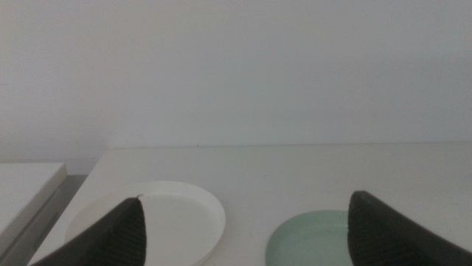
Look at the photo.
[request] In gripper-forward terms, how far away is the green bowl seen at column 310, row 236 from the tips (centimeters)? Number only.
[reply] 24.8
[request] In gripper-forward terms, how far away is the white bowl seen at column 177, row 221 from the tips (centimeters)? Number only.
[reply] 27.9
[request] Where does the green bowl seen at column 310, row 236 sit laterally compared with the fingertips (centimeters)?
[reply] 9.0 to the right
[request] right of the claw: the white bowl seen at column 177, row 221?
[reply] No
